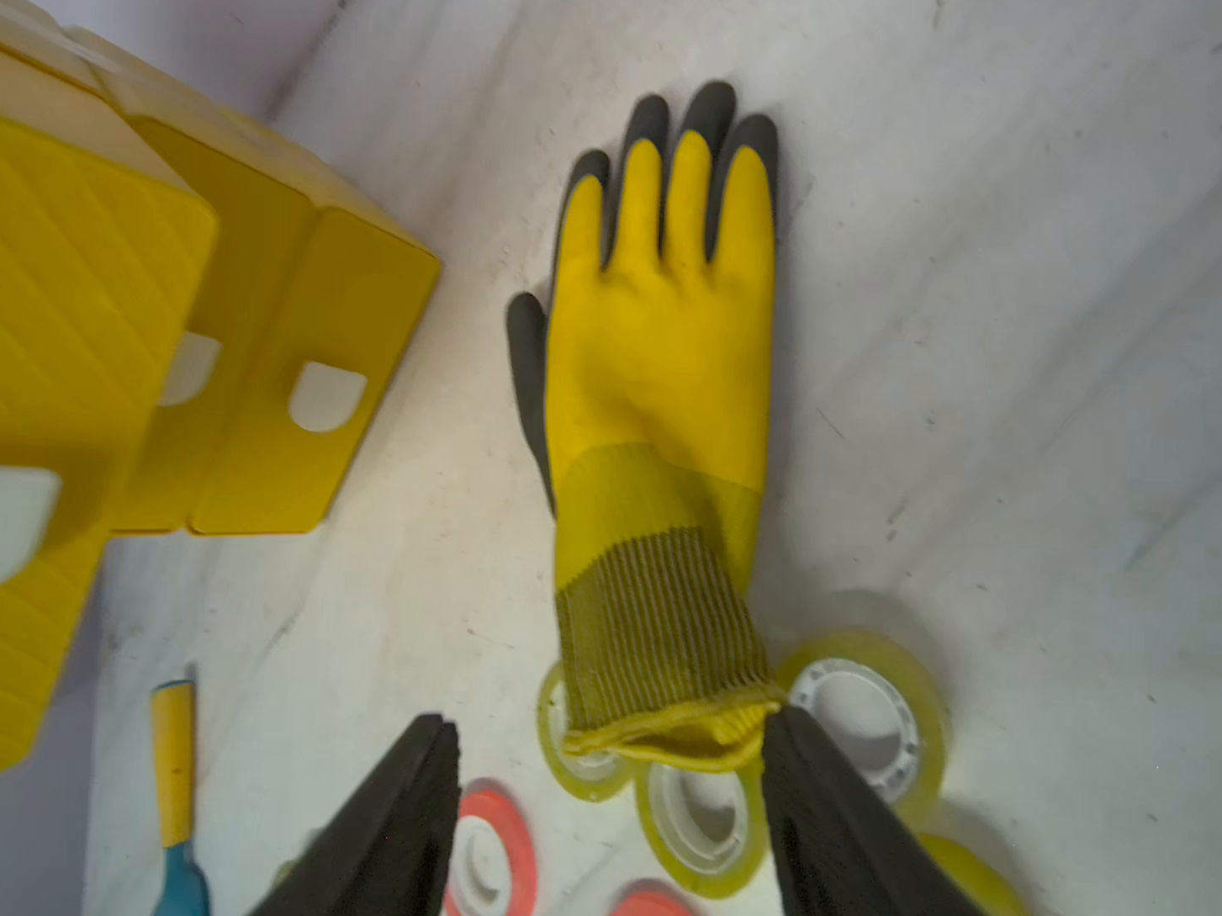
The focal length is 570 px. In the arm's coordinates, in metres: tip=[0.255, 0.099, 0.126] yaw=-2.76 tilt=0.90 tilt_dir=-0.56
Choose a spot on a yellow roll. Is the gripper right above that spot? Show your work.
Yellow roll: pixel (852, 659)
Spot straight below the gripper: (803, 659)
Gap right in the picture ≈ 0.015 m
Gap up in the picture ≈ 0.003 m
Picture right, in the arm's axes = (cos(yaw), sin(yaw)) = (cos(-2.76), sin(-2.76)) = (-0.928, -0.372)
Picture up, in the arm's axes = (-sin(yaw), cos(yaw)) = (0.372, -0.928)
Move = gap right × picture right + gap up × picture up = 0.015 × (-0.928, -0.372) + 0.003 × (0.372, -0.928) = (-0.013, -0.008) m
Target = tip + move = (0.255, 0.099) + (-0.013, -0.008) = (0.242, 0.091) m
Distance to move = √((-0.013)² + (-0.008)²) = 0.015 m
Lined up (within 0.02 m)? 0.015 < 0.02, so yes
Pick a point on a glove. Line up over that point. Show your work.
Glove: pixel (644, 372)
Spot straight below the gripper: (803, 659)
Gap right in the picture ≈ -0.044 m
Gap up in the picture ≈ 0.089 m
Picture right, in the arm's axes = (cos(yaw), sin(yaw)) = (cos(-2.76), sin(-2.76)) = (-0.928, -0.372)
Picture up, in the arm's axes = (-sin(yaw), cos(yaw)) = (0.372, -0.928)
Move = gap right × picture right + gap up × picture up = -0.044 × (-0.928, -0.372) + 0.089 × (0.372, -0.928) = (0.074, -0.066) m
Target = tip + move = (0.255, 0.099) + (0.074, -0.066) = (0.329, 0.033) m
Distance to move = √(0.074² + (-0.066)²) = 0.099 m
Lined up before the move (within 0.02 m)? 0.099 ≥ 0.02, so no
